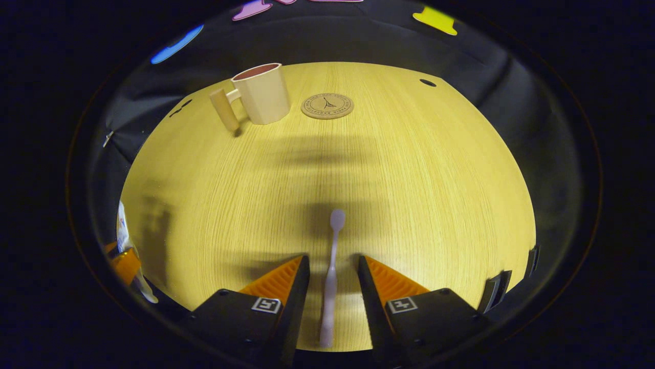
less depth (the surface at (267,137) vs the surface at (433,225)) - the surface at (433,225)
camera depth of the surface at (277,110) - 0.228 meters
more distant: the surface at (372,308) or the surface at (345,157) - the surface at (345,157)
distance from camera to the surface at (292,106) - 0.258 meters
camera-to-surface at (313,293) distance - 0.129 meters
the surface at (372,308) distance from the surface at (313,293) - 0.074 meters
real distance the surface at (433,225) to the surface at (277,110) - 0.286 meters
